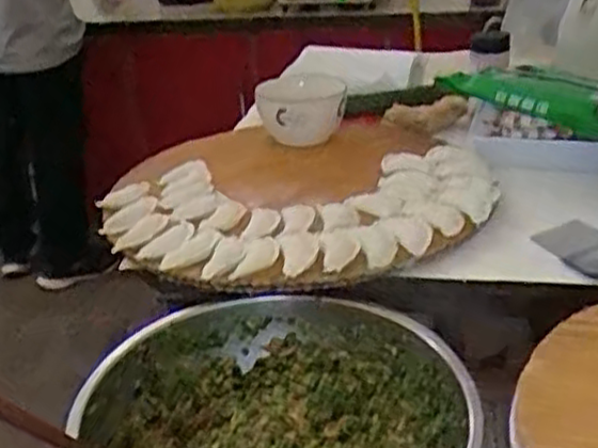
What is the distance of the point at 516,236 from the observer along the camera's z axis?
77.3 cm

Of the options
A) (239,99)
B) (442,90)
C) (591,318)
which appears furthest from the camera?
(239,99)

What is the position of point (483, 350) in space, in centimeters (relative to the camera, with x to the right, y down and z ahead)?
(17.4, 12.0, 74.3)

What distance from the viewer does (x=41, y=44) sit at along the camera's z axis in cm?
199.7

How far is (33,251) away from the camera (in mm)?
2470

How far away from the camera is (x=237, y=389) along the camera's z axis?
0.70 metres

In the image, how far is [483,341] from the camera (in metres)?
0.74

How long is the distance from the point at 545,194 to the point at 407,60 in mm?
373

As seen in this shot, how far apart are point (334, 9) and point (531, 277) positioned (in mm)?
1454

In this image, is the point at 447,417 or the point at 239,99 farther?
the point at 239,99

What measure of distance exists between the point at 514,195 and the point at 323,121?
0.961ft

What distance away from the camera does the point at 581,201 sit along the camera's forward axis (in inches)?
32.90

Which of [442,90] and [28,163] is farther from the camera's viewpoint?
[28,163]

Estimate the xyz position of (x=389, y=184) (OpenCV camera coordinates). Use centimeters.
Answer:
(10.0, -4.5, 86.9)

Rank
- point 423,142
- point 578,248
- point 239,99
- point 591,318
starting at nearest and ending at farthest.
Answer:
point 591,318 → point 578,248 → point 423,142 → point 239,99

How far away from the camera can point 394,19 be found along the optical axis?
1.93 meters

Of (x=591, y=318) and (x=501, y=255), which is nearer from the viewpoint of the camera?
(x=591, y=318)

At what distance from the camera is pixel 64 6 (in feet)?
6.34

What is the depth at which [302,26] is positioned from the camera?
208.2 centimetres

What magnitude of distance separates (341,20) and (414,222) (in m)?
1.35

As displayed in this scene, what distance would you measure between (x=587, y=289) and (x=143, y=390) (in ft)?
1.33

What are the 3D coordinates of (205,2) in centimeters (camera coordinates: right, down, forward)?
(-27.4, -65.0, 227.8)

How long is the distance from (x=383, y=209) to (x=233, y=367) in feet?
0.73
